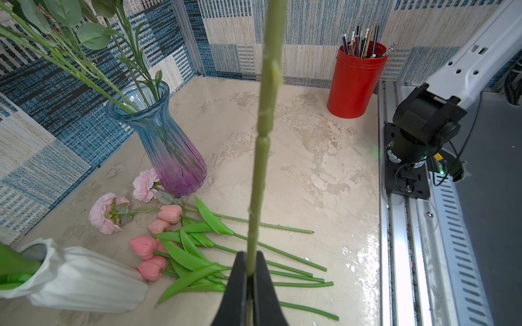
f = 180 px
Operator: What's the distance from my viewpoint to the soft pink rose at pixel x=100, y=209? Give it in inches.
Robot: 14.2 in
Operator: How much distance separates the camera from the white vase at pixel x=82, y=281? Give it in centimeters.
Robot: 21.1 cm
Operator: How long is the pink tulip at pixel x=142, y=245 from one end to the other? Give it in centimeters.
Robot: 4.4 cm
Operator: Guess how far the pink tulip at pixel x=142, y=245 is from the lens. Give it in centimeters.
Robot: 31.1 cm
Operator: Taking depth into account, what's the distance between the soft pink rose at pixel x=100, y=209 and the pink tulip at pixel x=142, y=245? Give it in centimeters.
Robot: 12.9 cm
